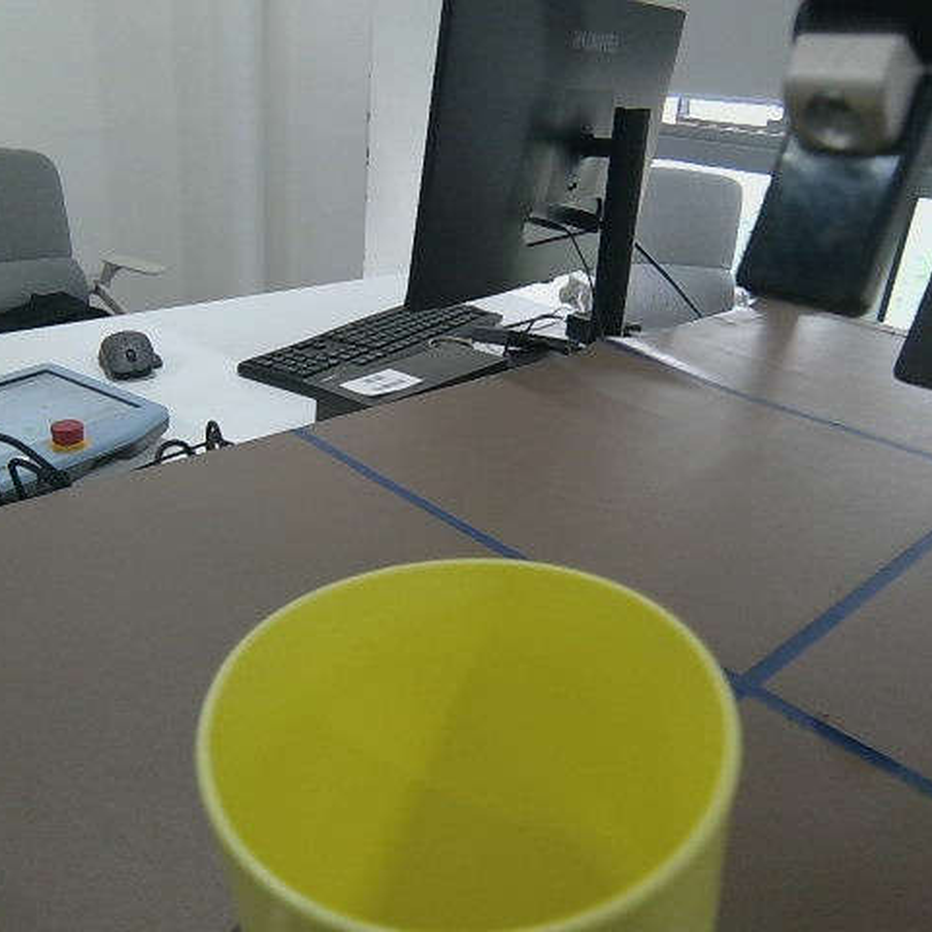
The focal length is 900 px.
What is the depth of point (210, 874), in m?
0.338
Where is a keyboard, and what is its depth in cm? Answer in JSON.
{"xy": [381, 338], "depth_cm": 123.0}
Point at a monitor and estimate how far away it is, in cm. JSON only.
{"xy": [536, 76], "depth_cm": 94.9}
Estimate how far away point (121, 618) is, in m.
0.481
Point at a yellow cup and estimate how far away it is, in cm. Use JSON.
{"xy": [472, 746], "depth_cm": 15.9}
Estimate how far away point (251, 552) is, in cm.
54.7
